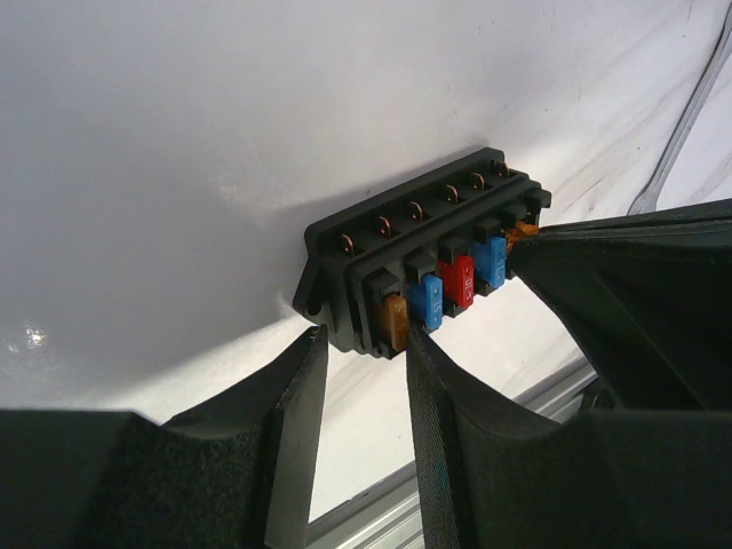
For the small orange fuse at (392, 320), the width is 0.010m.
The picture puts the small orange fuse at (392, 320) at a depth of 0.142m.
